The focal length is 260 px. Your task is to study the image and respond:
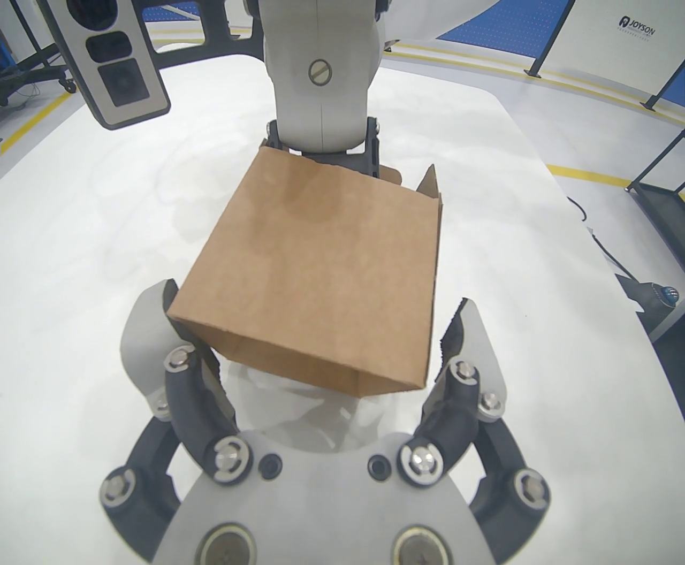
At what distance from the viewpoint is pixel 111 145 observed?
24.7 centimetres

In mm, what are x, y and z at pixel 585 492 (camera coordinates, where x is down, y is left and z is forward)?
(116, -146, 127)

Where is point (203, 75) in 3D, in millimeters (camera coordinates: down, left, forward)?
(-304, 179, 350)

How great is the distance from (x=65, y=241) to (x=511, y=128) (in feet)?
1.805

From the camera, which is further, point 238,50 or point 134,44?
point 238,50

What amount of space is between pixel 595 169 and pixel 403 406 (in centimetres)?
226.6

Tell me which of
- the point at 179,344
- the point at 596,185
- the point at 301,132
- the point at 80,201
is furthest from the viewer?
the point at 596,185

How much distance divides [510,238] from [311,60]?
23.2 cm

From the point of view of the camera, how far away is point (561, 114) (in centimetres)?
187.4

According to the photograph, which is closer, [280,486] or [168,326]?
[280,486]

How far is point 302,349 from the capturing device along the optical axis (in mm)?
82

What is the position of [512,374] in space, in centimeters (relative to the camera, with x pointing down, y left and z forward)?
(5.7, -12.1, 16.3)

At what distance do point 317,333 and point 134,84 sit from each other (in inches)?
5.41

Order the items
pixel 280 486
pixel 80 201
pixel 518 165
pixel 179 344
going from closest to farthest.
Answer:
1. pixel 280 486
2. pixel 179 344
3. pixel 80 201
4. pixel 518 165

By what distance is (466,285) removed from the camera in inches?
7.84

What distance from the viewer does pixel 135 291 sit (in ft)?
0.547

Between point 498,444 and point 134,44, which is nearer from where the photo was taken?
point 498,444

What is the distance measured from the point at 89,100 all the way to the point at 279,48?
3.48 inches

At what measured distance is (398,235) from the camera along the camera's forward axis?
0.103 metres

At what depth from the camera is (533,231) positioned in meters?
0.244

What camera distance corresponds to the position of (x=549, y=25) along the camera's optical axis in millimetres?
1946

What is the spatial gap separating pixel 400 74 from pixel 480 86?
232.6 centimetres

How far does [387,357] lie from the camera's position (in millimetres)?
83
